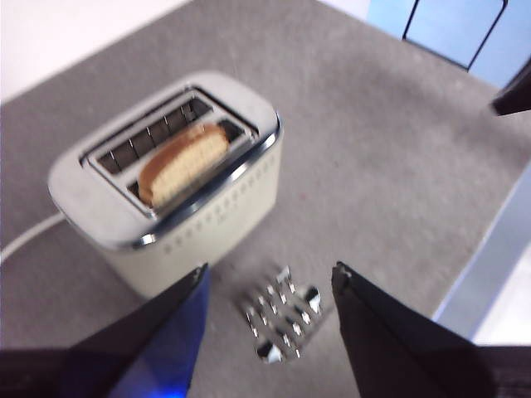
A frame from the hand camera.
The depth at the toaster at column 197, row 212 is 39 cm.
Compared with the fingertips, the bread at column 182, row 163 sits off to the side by 9 cm to the left.
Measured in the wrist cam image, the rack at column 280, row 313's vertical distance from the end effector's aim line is 25 cm down.
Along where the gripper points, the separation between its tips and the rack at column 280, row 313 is 31 cm.
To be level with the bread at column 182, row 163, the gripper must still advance 24 cm.
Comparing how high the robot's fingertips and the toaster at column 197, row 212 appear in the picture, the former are lower.
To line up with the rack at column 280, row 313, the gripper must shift right.
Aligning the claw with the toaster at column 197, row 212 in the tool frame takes 8 cm to the left and 8 cm down.
